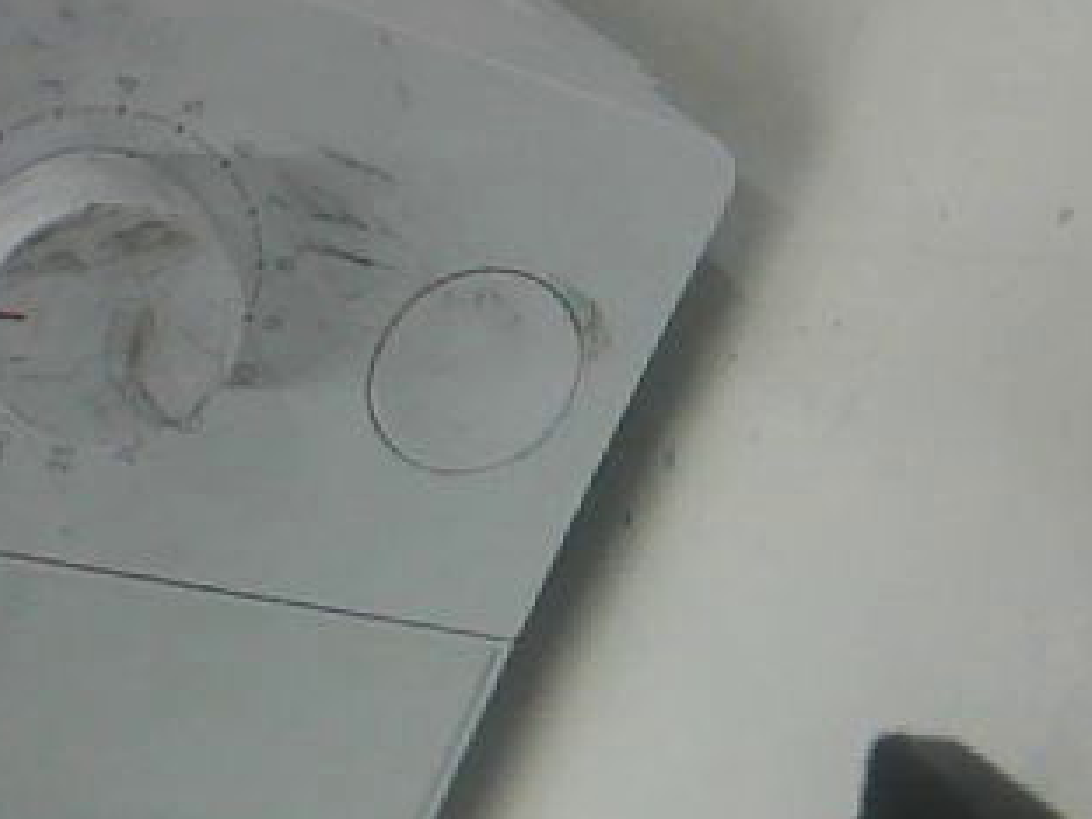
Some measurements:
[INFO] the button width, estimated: 0.03 metres
